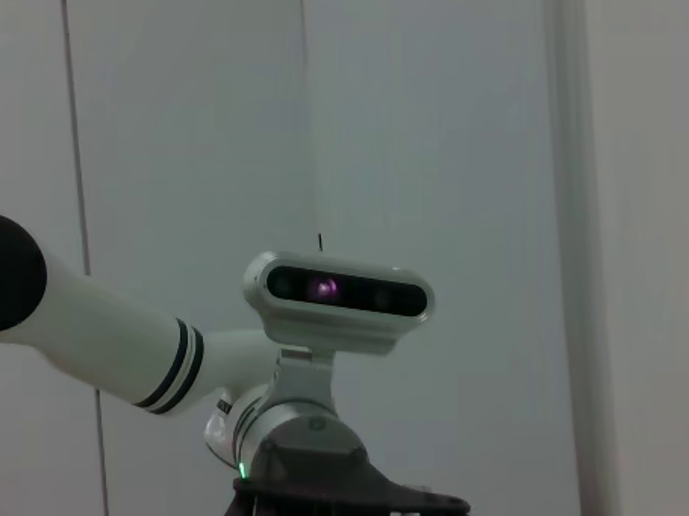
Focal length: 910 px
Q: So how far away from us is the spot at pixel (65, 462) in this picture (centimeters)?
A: 132.2cm.
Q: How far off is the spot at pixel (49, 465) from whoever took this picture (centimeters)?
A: 132.0cm.
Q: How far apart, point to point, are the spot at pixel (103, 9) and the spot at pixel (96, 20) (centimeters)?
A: 1.9cm.
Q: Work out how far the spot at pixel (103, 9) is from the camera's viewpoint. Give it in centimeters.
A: 137.6cm.
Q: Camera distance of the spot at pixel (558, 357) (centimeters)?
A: 130.2cm.
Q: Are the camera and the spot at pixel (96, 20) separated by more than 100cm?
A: Yes.
